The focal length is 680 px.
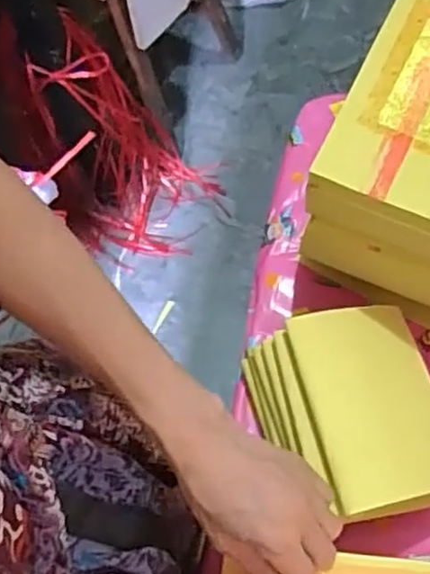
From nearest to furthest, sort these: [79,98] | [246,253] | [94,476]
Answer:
[94,476], [79,98], [246,253]

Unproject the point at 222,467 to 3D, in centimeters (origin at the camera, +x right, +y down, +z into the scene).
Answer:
(0.6, 11.4, 42.4)

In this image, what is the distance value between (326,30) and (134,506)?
157.8 centimetres

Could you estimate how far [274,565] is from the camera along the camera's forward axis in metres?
0.415

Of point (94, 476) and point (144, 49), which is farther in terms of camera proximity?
point (144, 49)

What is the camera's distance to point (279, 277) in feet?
2.223

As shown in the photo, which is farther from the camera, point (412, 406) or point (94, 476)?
point (412, 406)

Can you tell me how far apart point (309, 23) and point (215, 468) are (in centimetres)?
159.7

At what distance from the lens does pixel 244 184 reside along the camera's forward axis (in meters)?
1.592

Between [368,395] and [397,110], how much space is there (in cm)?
22.6

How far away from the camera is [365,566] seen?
1.577 feet

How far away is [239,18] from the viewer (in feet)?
5.914

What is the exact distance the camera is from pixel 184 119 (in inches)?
67.41

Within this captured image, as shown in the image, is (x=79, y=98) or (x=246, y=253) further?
(x=246, y=253)

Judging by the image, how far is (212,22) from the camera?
1.661 meters

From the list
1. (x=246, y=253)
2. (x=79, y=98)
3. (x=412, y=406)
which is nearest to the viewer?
(x=412, y=406)

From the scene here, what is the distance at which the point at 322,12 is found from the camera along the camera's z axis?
178.3 centimetres

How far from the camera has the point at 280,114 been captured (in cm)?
165.0

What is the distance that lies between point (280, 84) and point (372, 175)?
4.150ft

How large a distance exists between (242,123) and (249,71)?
0.498 feet

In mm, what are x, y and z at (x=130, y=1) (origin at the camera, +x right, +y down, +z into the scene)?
(-145, -510, 1260)

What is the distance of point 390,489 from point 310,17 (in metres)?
1.551

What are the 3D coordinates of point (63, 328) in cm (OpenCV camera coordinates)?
(-8.8, 2.6, 41.2)
